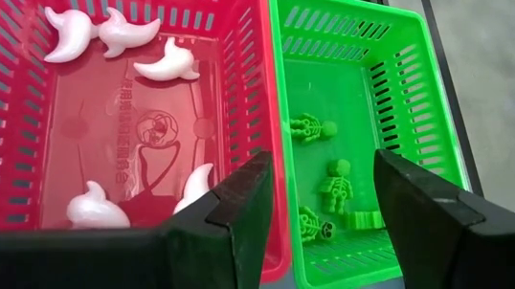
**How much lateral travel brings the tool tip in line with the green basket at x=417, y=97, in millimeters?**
74 mm right to line up with the green basket at x=417, y=97.

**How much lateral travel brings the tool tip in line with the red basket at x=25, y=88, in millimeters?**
128 mm left to line up with the red basket at x=25, y=88.

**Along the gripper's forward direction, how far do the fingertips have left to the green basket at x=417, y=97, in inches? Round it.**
About 4 in along the axis.

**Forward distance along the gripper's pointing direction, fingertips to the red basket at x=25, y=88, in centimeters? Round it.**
4 cm ahead.

